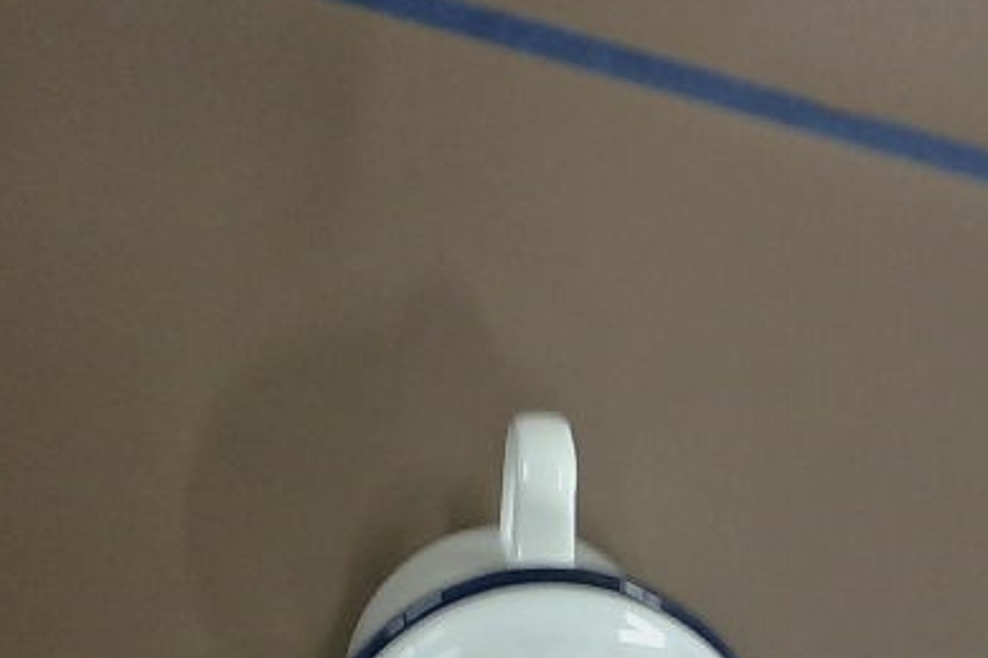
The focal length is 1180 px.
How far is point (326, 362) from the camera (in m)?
0.347
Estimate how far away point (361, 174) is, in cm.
34.6
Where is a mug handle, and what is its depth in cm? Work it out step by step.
Pixel: (542, 456)
Edges: (504, 489), (575, 489)
Span in the image = 575 - 504 = 71 px
True span ≈ 1.7 cm
Distance = focal length × true span / span in the image = 1180 × 1.7 / 71 = 28.3 cm
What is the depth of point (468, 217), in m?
0.348
